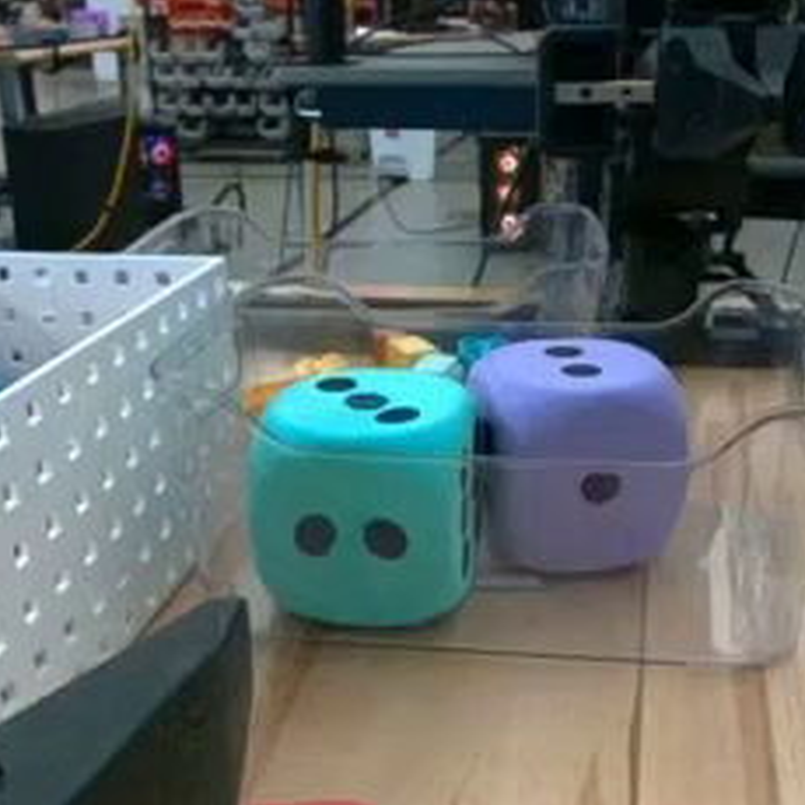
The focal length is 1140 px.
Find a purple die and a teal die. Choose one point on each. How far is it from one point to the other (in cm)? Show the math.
Purple die: pixel (579, 397), depth ≈ 45.3 cm
Teal die: pixel (358, 460), depth ≈ 41.2 cm
Gap in the image plane ≈ 8.8 cm
Depth gap = 45.3 - 41.2 = 4.1 cm
Distance = sqrt(gap in the image plane^2 + depth gap^2) = sqrt(8.8^2 + 4.1^2) = 9.7 cm
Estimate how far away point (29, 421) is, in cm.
35.7
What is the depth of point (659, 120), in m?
0.537
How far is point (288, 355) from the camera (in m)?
0.788
